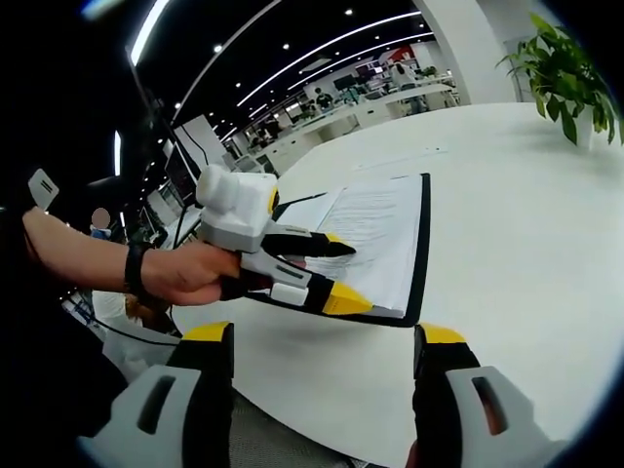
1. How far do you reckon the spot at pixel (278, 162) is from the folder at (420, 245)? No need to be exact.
About 298 cm.
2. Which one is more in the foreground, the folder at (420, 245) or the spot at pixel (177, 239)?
The folder at (420, 245).
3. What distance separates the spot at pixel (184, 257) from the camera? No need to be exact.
About 17 cm.
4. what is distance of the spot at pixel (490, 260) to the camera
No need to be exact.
About 18 cm.
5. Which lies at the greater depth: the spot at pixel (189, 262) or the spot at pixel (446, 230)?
The spot at pixel (446, 230).
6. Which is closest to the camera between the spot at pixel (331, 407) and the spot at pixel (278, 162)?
The spot at pixel (331, 407).
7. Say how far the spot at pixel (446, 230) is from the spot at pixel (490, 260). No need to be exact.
About 8 cm.
